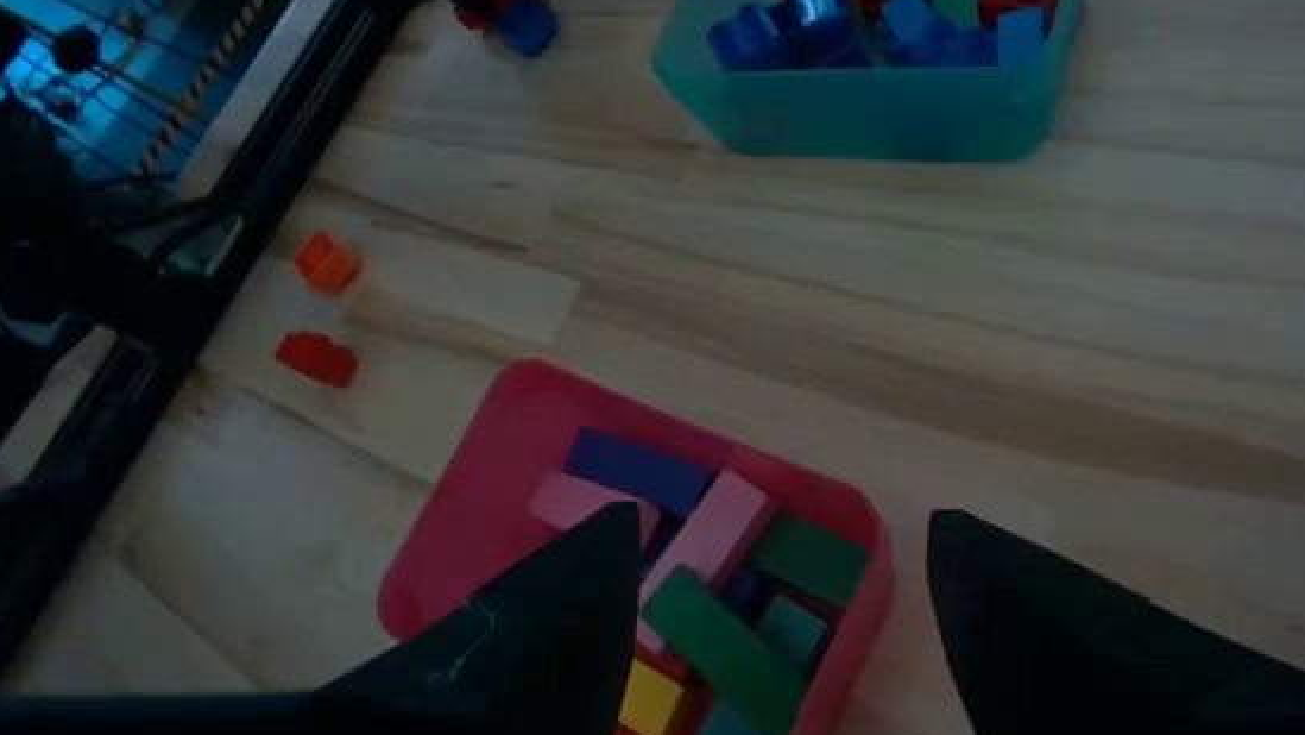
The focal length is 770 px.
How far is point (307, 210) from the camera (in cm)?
57.6
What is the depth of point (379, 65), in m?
0.614
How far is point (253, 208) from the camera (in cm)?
57.5
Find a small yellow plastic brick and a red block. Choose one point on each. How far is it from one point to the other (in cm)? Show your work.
Small yellow plastic brick: pixel (652, 695), depth ≈ 30.5 cm
Red block: pixel (310, 353), depth ≈ 46.4 cm
Difference across the image ≈ 26.5 cm
Depth difference = 46.4 - 30.5 = 15.9 cm
Straight-line distance = sqrt(difference across the image^2 + depth difference^2) = sqrt(26.5^2 + 15.9^2) = 30.9 cm
